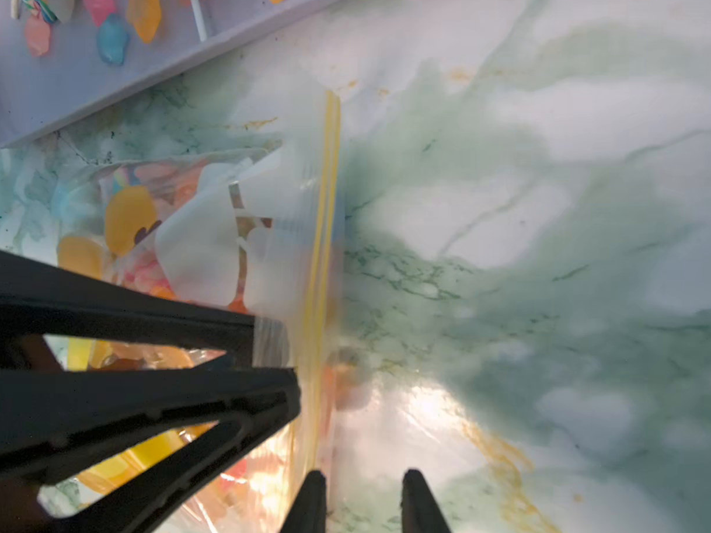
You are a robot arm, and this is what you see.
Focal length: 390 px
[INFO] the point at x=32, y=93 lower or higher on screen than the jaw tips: Higher
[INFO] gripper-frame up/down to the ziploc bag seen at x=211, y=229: Up: 40 millimeters
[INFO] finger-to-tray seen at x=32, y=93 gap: 292 millimeters
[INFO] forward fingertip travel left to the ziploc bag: 61 millimeters
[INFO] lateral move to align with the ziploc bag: Left: 49 millimeters
